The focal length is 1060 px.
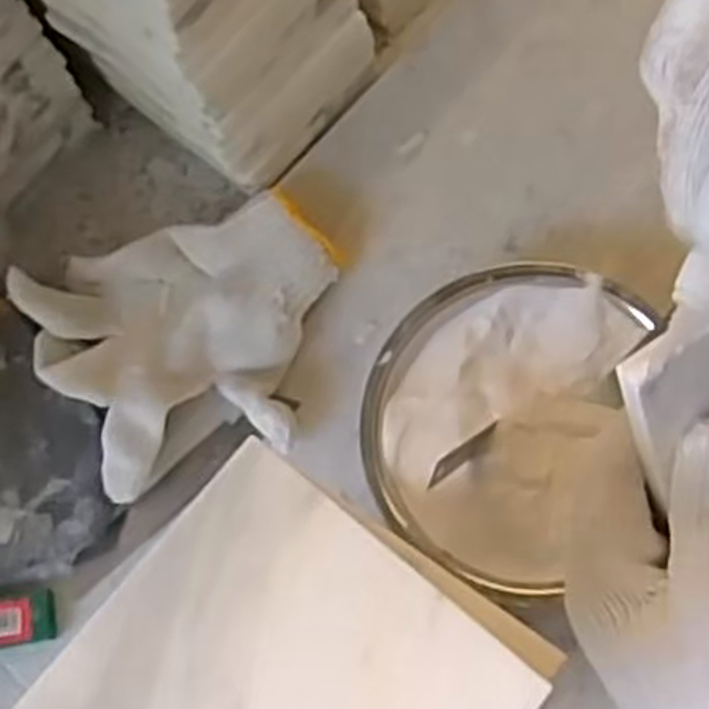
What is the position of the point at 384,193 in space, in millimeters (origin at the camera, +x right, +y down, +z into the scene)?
(16, -84, 550)

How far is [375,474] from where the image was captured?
1.568 feet

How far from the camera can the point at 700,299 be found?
30.8 cm

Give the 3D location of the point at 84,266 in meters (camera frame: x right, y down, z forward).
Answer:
(-0.135, -0.045, 0.540)

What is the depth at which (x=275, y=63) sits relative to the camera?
484 millimetres

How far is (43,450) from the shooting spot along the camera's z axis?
21.04 inches

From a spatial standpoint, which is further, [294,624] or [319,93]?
[319,93]

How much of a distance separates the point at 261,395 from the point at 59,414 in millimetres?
106

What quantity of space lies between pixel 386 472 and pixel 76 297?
0.591 ft

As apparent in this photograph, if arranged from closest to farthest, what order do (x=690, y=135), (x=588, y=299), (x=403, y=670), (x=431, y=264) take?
1. (x=403, y=670)
2. (x=690, y=135)
3. (x=588, y=299)
4. (x=431, y=264)

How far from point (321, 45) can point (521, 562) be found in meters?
0.261

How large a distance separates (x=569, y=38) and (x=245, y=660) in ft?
1.360

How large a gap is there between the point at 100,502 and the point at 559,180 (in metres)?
0.280

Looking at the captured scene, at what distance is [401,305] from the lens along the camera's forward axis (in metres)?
0.530

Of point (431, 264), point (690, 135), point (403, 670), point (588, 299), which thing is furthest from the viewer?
point (431, 264)

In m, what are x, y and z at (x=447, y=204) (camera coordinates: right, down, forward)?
(0.049, -0.078, 0.545)

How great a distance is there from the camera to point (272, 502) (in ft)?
0.913

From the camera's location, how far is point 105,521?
51.5 cm

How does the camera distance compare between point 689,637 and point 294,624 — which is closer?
point 294,624

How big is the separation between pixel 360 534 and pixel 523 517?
0.195 m

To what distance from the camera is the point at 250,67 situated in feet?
1.534

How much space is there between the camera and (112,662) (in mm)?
273
